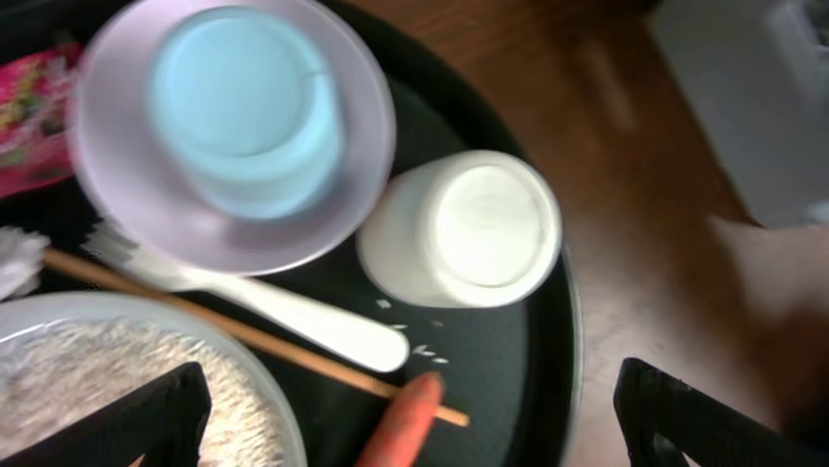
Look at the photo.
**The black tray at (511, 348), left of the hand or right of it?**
right

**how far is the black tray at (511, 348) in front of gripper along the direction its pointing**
11.5 cm

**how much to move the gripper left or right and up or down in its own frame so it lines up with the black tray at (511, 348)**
right by 5.4 cm / down by 9.1 cm

